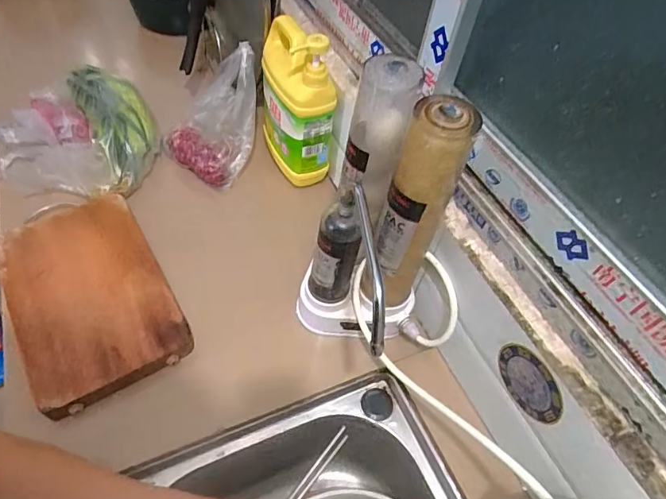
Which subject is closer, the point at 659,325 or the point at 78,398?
the point at 659,325

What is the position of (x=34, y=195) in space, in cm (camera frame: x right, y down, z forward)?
(-45.4, -8.1, 67.1)

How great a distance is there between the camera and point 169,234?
3.511ft

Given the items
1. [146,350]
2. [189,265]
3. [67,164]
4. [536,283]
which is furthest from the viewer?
[189,265]

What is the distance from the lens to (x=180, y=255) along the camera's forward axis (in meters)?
1.11

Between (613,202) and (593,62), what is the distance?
11.2 cm

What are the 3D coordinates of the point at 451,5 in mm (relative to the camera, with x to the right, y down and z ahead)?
(108, -225, 429)

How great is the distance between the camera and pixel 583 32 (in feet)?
1.23

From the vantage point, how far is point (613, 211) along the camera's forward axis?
15.40 inches

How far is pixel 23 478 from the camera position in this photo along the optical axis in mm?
361

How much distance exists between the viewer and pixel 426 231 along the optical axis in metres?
0.46

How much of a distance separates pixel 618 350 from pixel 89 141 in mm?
752

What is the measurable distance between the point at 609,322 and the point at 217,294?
3.031ft

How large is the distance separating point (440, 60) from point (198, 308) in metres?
0.92

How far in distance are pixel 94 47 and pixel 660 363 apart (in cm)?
147.6

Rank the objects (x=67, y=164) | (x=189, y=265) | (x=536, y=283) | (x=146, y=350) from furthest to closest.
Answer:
(x=189, y=265), (x=67, y=164), (x=146, y=350), (x=536, y=283)

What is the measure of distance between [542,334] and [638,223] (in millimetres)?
126

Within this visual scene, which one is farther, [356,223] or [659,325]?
[356,223]

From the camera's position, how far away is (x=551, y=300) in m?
0.44

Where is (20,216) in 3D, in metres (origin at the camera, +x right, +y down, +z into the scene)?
(-0.476, -0.050, 0.669)

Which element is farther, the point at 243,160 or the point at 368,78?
the point at 243,160

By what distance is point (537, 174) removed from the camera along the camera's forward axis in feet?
1.47

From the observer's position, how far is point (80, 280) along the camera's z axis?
57.2 cm
